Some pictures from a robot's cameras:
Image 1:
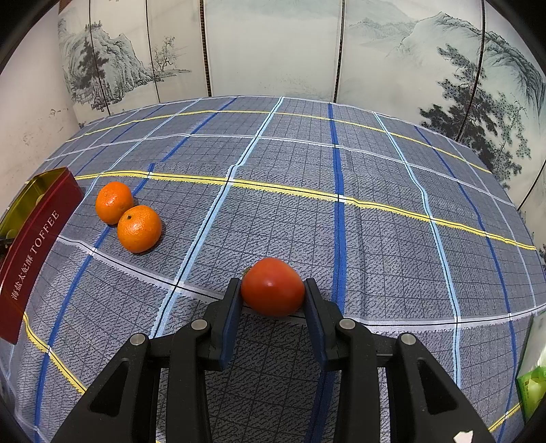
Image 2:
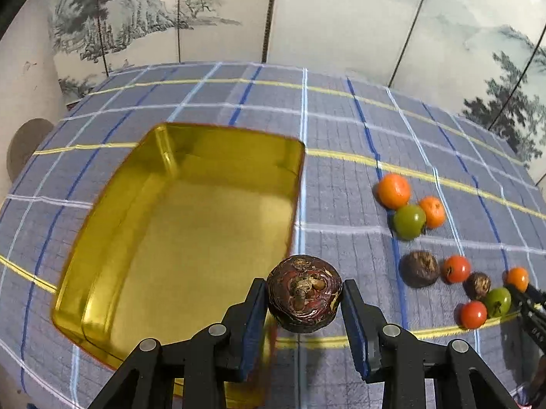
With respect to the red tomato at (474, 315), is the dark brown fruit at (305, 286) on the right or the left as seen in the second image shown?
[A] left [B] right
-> A
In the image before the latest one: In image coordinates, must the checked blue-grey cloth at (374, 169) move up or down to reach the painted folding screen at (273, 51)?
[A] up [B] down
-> A
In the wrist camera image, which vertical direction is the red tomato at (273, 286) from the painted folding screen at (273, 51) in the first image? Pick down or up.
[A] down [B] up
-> A
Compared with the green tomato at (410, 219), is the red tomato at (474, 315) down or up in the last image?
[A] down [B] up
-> A
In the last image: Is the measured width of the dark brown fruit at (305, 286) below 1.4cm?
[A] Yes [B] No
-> B
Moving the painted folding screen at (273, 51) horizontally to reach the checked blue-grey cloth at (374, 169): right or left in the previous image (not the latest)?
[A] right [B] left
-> A
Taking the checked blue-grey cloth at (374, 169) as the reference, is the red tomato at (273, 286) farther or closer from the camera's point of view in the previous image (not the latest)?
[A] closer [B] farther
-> A
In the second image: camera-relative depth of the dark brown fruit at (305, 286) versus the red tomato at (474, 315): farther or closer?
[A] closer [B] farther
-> A
